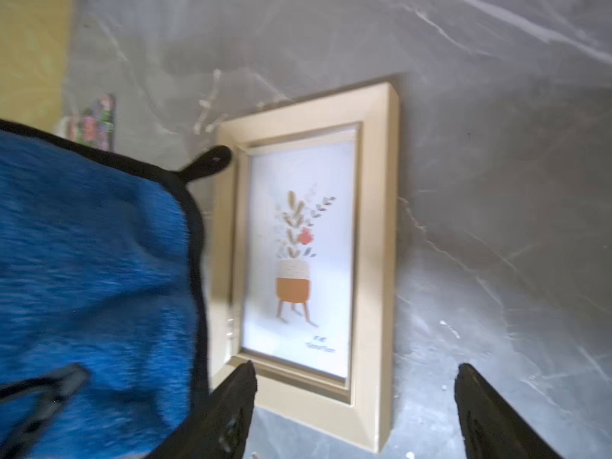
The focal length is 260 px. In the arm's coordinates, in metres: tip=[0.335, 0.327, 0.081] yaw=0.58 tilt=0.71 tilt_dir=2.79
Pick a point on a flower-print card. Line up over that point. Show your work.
Flower-print card: at (296, 327)
Where the gripper would land: (399, 326)
Error right in the image ≈ -0.077 m
Error up in the image ≈ -0.009 m
Image right, in the arm's axes = (cos(yaw), sin(yaw)) = (cos(0.58), sin(0.58)) = (0.836, 0.548)
Image up, in the arm's axes = (-sin(yaw), cos(yaw)) = (-0.548, 0.836)
Move = error right × image right + error up × image up = -0.077 × (0.836, 0.548) + (-0.009) × (-0.548, 0.836) = (-0.059, -0.050) m
Target = tip + move = (0.335, 0.327) + (-0.059, -0.050) = (0.276, 0.277) m
Distance to move = √((-0.059)² + (-0.050)²) = 0.077 m
Lined up before the move (within 0.02 m)? 0.077 ≥ 0.02, so no
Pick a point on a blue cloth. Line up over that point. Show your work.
Blue cloth: at (82, 284)
Where the gripper would land: (399, 326)
Error right in the image ≈ -0.114 m
Error up in the image ≈ 0.028 m
Image right, in the arm's axes = (cos(yaw), sin(yaw)) = (cos(0.58), sin(0.58)) = (0.836, 0.548)
Image up, in the arm's axes = (-sin(yaw), cos(yaw)) = (-0.548, 0.836)
Move = error right × image right + error up × image up = -0.114 × (0.836, 0.548) + 0.028 × (-0.548, 0.836) = (-0.111, -0.039) m
Target = tip + move = (0.335, 0.327) + (-0.111, -0.039) = (0.224, 0.288) m
Distance to move = √((-0.111)² + (-0.039)²) = 0.118 m
Lined up before the move (within 0.02 m)? 0.118 ≥ 0.02, so no
